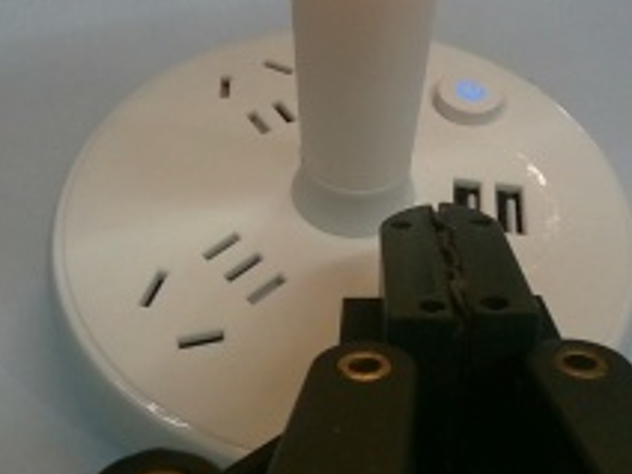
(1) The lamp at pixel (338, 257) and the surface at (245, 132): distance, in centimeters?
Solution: 3.9 centimeters
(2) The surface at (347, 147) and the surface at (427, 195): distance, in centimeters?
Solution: 2.7 centimeters
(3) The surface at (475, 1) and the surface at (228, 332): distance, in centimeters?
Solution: 16.8 centimeters
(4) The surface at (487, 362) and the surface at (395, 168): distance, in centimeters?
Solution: 4.3 centimeters
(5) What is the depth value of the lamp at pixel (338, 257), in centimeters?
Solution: 12.2 centimeters
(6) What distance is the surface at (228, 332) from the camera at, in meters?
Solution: 0.112 meters
